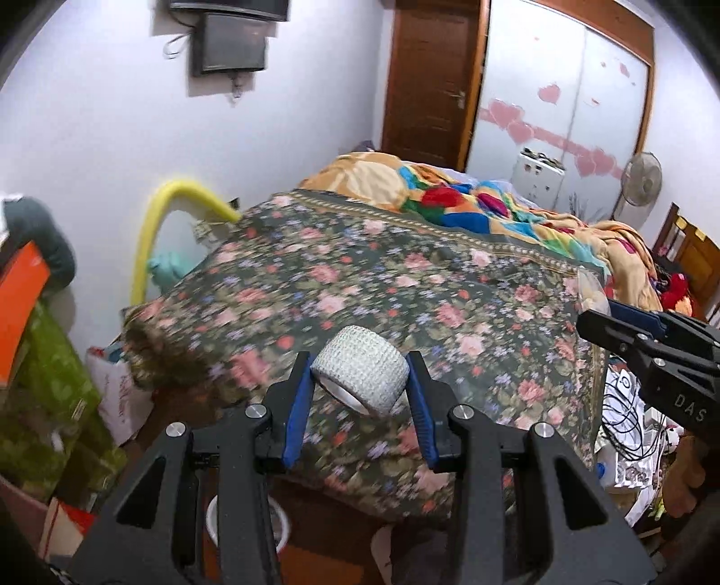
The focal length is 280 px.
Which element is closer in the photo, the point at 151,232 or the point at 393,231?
the point at 393,231

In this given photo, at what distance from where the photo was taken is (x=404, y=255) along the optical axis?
0.63 metres

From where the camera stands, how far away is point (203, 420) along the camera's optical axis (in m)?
0.71

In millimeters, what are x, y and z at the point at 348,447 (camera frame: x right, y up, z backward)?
(-17, -224, -347)

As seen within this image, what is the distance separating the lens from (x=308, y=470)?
0.35 m

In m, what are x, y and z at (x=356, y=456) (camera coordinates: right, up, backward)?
(-0.006, -0.238, -0.343)

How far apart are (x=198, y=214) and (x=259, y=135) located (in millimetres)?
551

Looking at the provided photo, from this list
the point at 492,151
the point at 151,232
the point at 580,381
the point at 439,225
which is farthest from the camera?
the point at 492,151

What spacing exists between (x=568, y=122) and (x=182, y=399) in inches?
110.69

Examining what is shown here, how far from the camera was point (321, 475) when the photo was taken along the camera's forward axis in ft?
1.09

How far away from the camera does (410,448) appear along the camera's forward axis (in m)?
0.34

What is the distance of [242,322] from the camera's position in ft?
1.38

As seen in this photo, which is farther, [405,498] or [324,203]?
[324,203]

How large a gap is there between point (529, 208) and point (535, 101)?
1.21 meters

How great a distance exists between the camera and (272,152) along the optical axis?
4.528 feet

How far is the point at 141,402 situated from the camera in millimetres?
641

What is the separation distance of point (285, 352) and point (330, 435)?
143 mm

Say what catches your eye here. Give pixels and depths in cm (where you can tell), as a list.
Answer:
- floral bedspread (360, 279): 57.3 cm
- colourful quilt (473, 198)
- white bowl (279, 527)
- yellow foam tube (153, 234): 83.0 cm
